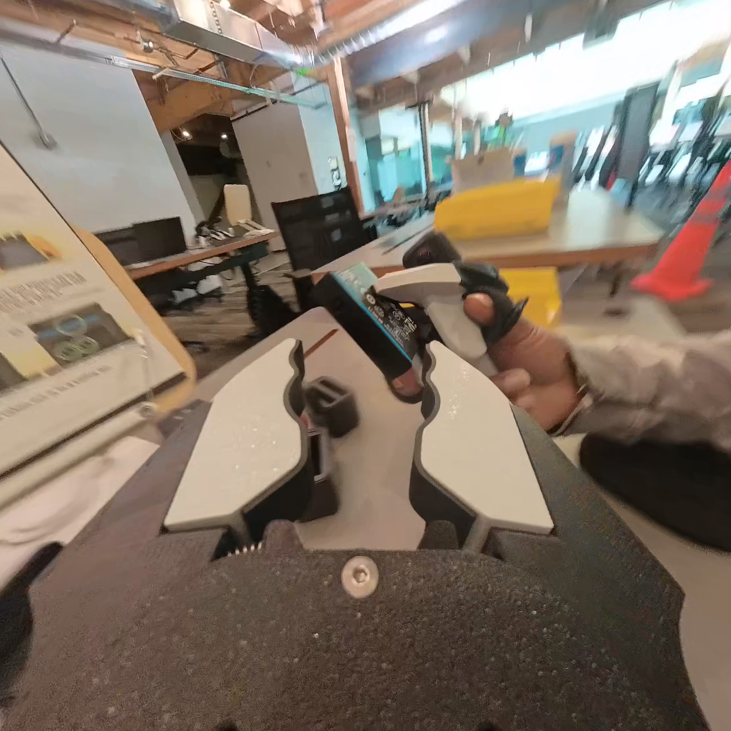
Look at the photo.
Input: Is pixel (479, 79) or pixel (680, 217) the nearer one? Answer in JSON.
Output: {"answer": "pixel (680, 217)"}
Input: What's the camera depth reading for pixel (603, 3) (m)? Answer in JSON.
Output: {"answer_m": 3.98}
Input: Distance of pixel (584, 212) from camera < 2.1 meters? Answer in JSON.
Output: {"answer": true}
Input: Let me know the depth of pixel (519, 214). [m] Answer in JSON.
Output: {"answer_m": 0.77}
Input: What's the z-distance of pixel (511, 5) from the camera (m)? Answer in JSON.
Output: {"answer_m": 3.53}
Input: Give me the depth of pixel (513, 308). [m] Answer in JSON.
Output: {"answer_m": 0.18}
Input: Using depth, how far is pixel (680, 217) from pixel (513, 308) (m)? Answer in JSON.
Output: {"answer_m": 4.70}
